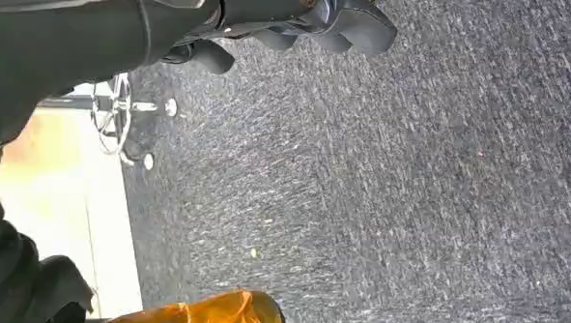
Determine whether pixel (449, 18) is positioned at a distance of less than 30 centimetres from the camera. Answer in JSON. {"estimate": false}
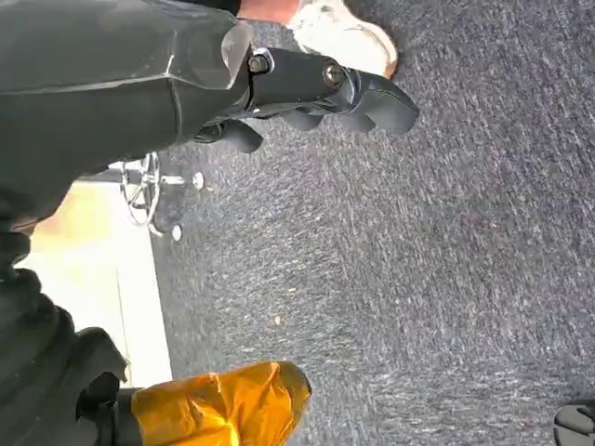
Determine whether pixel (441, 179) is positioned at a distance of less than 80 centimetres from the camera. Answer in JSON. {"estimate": true}
